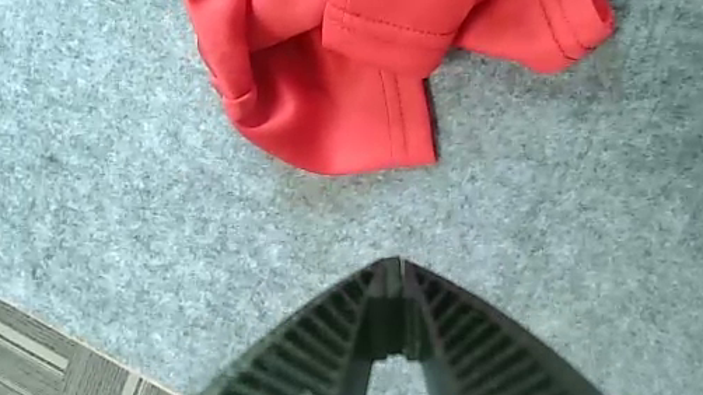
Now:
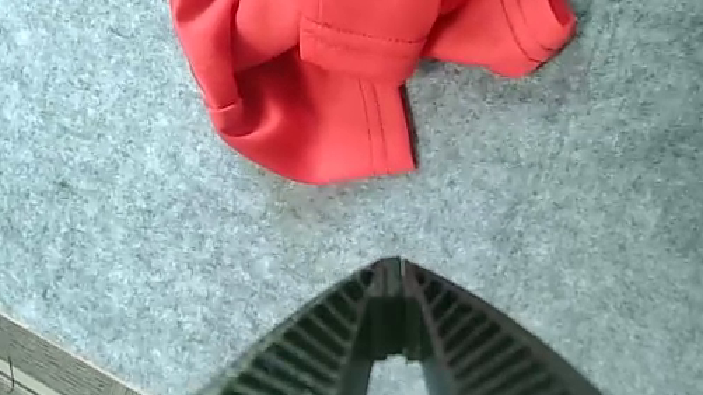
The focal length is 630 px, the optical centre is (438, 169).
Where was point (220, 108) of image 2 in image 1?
[235, 98]
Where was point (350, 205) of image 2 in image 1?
[365, 195]
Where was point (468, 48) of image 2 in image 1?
[500, 40]
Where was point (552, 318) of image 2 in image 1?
[572, 319]
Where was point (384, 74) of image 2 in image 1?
[412, 67]
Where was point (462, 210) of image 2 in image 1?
[483, 207]
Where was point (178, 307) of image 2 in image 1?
[180, 292]
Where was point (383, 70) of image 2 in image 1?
[411, 63]
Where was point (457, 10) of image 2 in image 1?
out of view
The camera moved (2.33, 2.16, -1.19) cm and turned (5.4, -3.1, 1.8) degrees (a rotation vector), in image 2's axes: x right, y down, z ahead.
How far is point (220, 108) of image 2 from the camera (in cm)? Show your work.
Same point in image 1: (235, 98)
Lens distortion: small
With the camera's turn undone = (235, 98) rotated by (-5.4, 3.1, -1.8) degrees = (272, 164)
Parallax in y = 164 − 108 = 56 px
Pixels from centre = 164 − 169 = -5 px
Depth = (focal length × move down − pixels from centre × move ahead) / parallax = (630 × 2.16 − (-5) × (-1.19)) / 56 = (1360.8 − 5.95) / 56 = 1354.85 / 56 = 24.2 cm
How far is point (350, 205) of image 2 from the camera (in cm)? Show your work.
Same point in image 1: (365, 195)
Lens distortion: small
With the camera's turn undone = (365, 195) rotated by (-5.4, 3.1, -1.8) degrees = (401, 256)
Parallax in x = 401 − 350 = 51 px
Pixels from centre = 401 − 438 = -37 px
Depth = (focal length × move right − pixels from centre × move ahead) / parallax = (630 × 2.33 − (-37) × (-1.19)) / 51 = (1467.9 − 44.03) / 51 = 1423.87 / 51 = 27.9 cm
